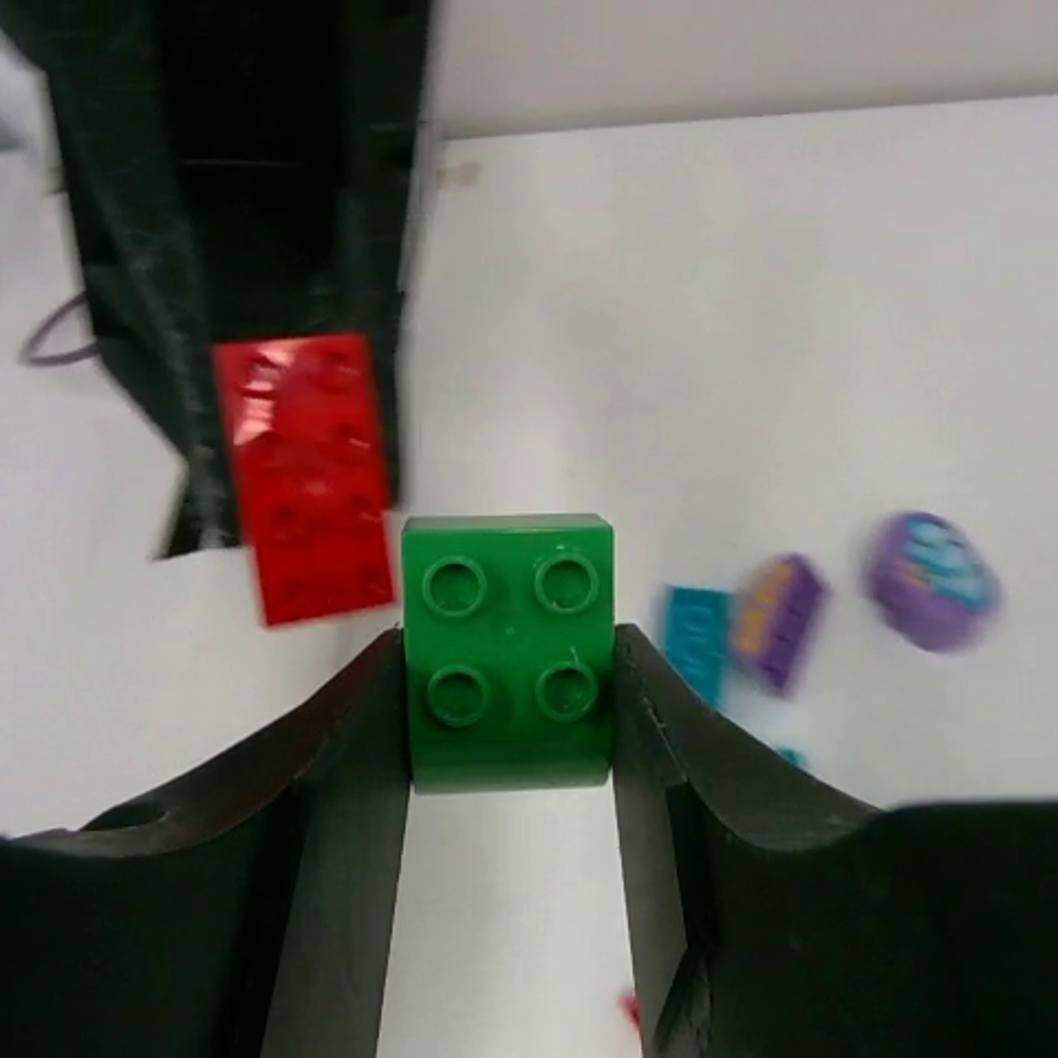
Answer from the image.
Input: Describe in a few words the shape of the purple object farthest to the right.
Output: Rounded, roughly oval
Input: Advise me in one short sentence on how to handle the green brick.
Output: Grip it firmly by two opposite flat sides and keep it level.
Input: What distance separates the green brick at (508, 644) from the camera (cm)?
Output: approximately 13.1 cm
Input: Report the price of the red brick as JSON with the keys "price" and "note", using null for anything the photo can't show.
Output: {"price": null, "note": "The price can't be told from the photo."}
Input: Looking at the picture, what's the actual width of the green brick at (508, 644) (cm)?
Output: approximately 3.1 cm
